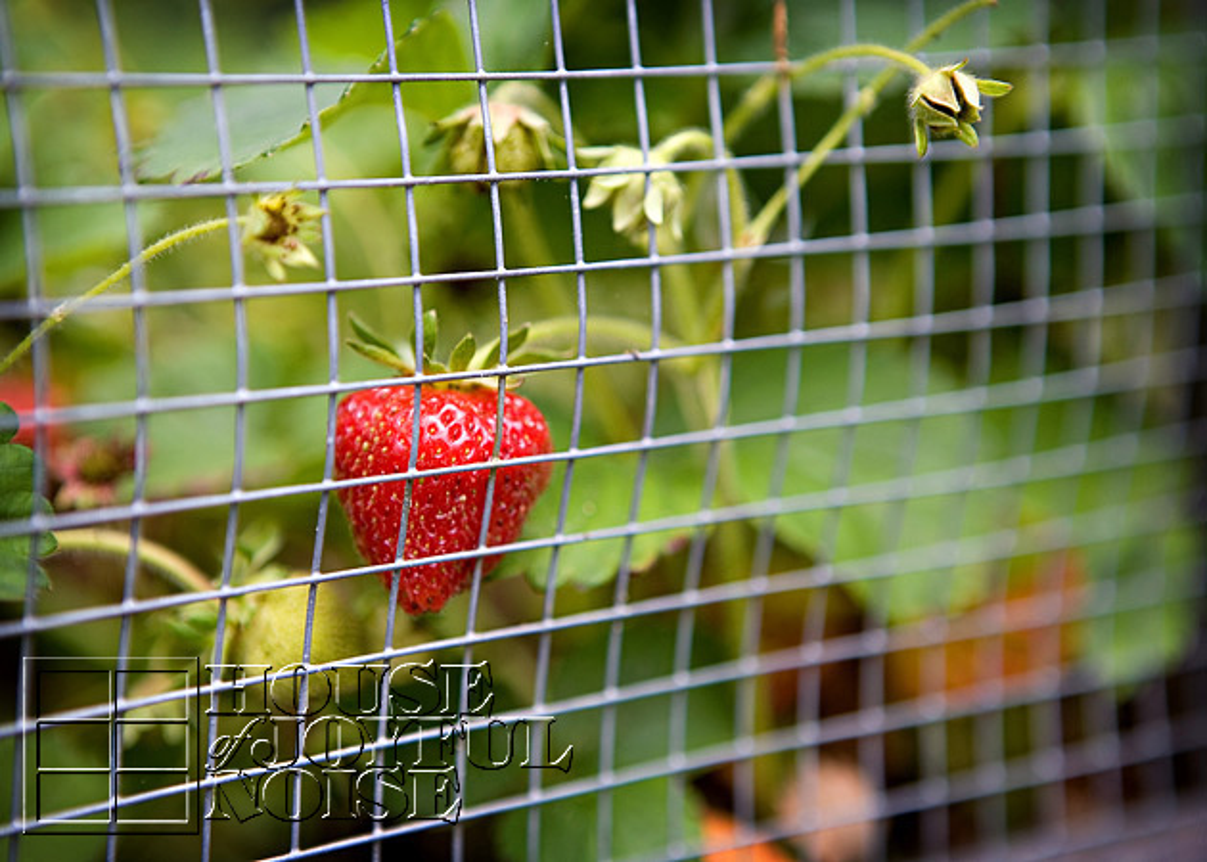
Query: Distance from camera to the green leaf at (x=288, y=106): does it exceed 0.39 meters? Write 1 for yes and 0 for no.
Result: 0
